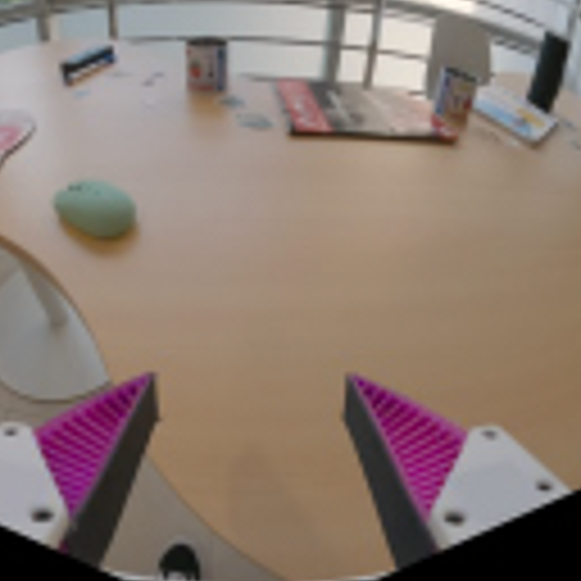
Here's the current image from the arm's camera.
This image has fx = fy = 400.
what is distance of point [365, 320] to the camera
Around 0.325 m
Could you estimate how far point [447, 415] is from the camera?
Around 0.274 m
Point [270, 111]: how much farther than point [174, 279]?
Around 0.225 m
